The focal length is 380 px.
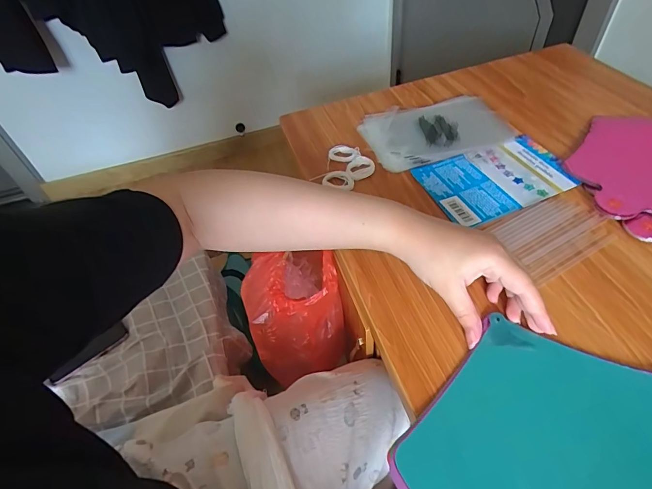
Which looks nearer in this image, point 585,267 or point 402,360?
point 402,360

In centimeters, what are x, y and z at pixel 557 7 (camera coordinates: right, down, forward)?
(55.9, -57.2, 92.6)

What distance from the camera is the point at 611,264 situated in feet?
1.295

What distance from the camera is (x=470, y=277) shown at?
13.37 inches

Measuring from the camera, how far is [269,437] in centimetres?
48.7

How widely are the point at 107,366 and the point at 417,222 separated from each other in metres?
0.674

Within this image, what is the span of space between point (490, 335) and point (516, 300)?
4.3 cm

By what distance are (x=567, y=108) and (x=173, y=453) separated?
2.451 ft

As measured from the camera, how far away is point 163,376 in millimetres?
711

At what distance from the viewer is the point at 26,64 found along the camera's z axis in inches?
53.25

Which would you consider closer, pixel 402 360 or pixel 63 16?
pixel 402 360

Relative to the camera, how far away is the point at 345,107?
62.4 cm

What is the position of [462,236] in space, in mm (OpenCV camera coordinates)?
(121, -8, 341)

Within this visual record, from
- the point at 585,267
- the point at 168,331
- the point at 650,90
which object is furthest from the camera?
the point at 168,331

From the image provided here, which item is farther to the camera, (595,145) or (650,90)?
(650,90)

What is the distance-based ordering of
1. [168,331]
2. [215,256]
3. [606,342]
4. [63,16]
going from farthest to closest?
[63,16] > [215,256] > [168,331] > [606,342]

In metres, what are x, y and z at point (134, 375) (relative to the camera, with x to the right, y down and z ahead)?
(-0.344, 0.237, 0.691)

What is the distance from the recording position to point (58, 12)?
4.276 feet

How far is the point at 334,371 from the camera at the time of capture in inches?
23.72

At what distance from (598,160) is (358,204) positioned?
1.132ft

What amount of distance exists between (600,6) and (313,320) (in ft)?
2.845

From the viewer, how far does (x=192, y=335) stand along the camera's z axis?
30.01 inches

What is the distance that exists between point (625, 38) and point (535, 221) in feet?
2.164
